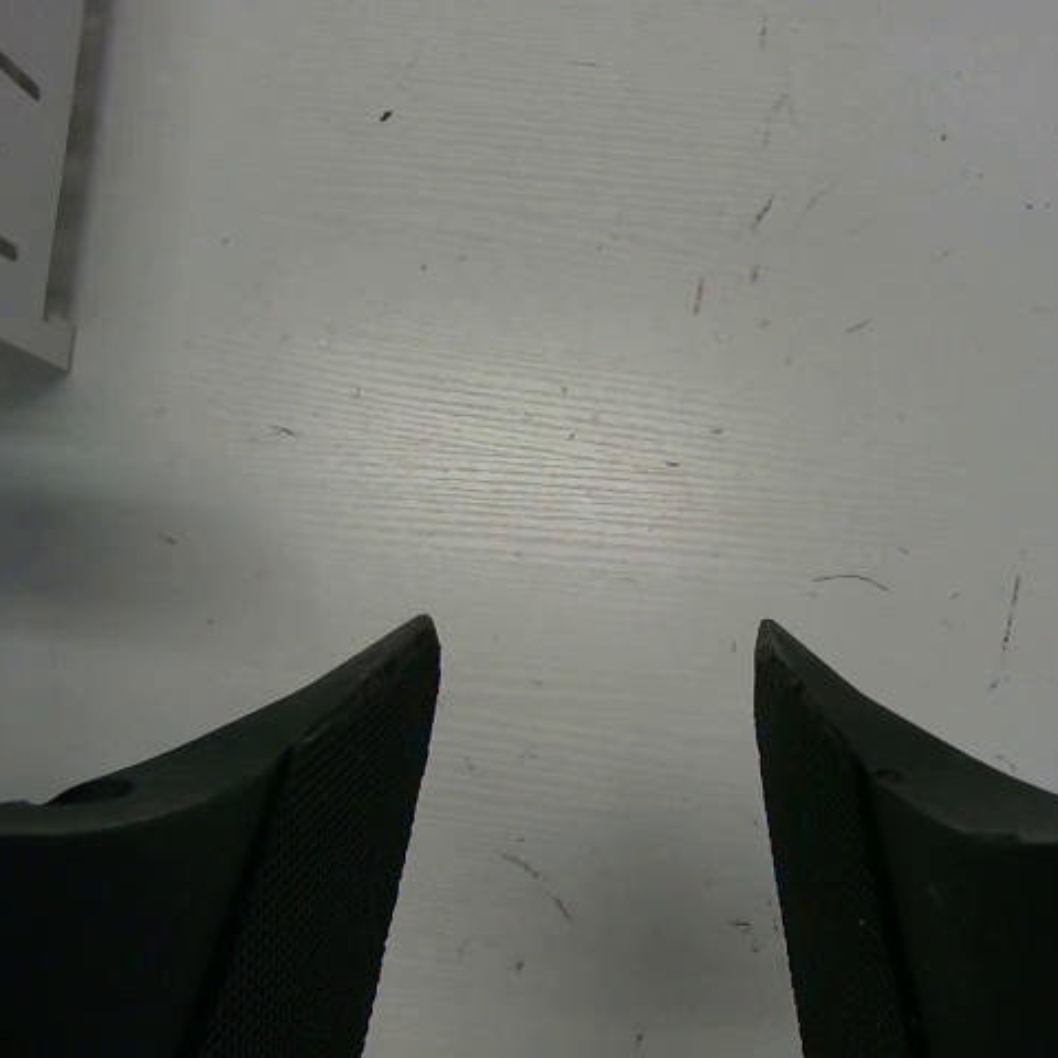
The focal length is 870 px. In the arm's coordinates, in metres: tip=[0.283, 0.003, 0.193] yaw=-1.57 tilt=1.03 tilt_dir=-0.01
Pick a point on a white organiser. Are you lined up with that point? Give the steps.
White organiser: at (1, 56)
Spot straight below the gripper: (613, 654)
Offset right in the picture ~ -0.214 m
Offset up in the picture ~ 0.204 m
Picture right, in the arm's axes = (cos(yaw), sin(yaw)) = (cos(-1.57), sin(-1.57)) = (0.001, -1.000)
Picture up, in the arm's axes = (-sin(yaw), cos(yaw)) = (1.000, 0.001)
Move = offset right * picture right + offset up * picture up = -0.214 * (0.001, -1.000) + 0.204 * (1.000, 0.001) = (0.204, 0.214) m
New position = tip + move = (0.283, 0.003) + (0.204, 0.214) = (0.487, 0.217) m
Length of the move = sqrt(0.204**2 + 0.214**2) = 0.296 m
Lined up (within 0.02 m)? 0.296 >= 0.02, so no
